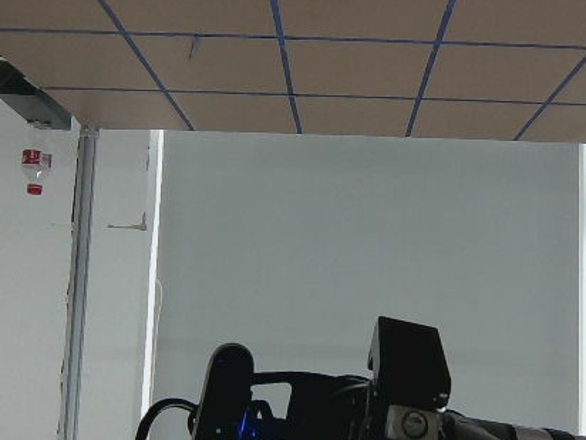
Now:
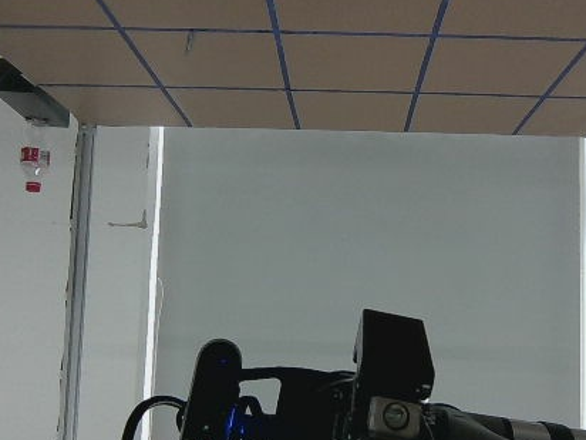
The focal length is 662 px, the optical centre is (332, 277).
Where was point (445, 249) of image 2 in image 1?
[445, 253]
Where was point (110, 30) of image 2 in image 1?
[113, 34]
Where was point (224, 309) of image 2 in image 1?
[223, 312]
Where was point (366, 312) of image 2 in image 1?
[381, 320]
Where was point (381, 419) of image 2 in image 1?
[400, 427]
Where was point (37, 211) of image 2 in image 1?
[38, 213]
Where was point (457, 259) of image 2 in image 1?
[456, 263]
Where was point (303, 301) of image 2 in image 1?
[302, 304]
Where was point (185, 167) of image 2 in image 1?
[185, 169]
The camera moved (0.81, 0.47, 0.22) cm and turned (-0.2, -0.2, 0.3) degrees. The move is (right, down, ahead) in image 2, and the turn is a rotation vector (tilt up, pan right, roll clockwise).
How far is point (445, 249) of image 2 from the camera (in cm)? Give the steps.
Match in image 1: (445, 253)
Lens distortion: small
Without the rotation = (445, 253) rotated by (0.2, 0.2, -0.3) degrees = (447, 250)
Disparity in x = 447 − 445 = 2 px, too small to triangulate
Depth by eye ≈ 254.2 cm
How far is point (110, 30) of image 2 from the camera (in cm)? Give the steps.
Match in image 1: (113, 34)
Lens distortion: small
Without the rotation = (113, 34) rotated by (0.2, 0.2, -0.3) degrees = (114, 33)
Disparity in x = 114 − 110 = 4 px, too small to triangulate
Depth by eye ≈ 100.9 cm
